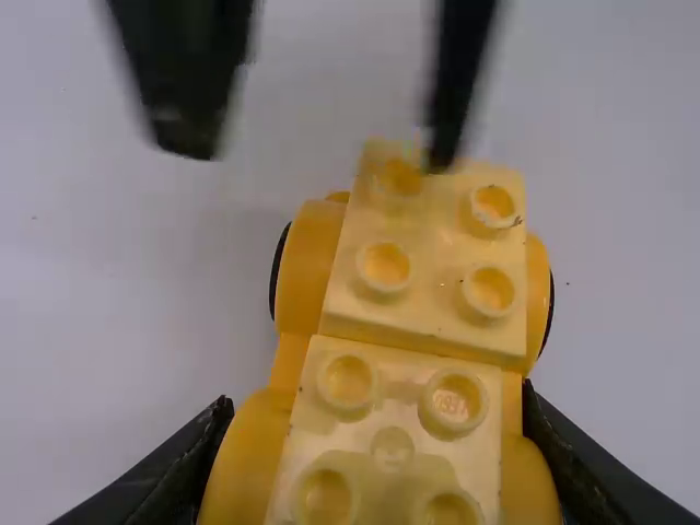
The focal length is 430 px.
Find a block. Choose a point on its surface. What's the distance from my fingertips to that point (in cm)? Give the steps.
Where the fingertips would meet: at (361, 421), depth ≈ 9.5 cm
Block: at (392, 443), depth ≈ 6.2 cm
Forward = object depth - fingertip depth = 6.2 - 9.5 = -3.3 cm
Right of the fingertips ≈ 0.4 cm
Down from the fingertips ≈ -0.9 cm
Straight-line distance = √(forward² + right² + down²) = √((-3.3)² + 0.4² + (-0.9)²) = 3.4 cm
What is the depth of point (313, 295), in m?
0.084
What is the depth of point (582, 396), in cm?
10.6
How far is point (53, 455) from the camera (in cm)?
9.7
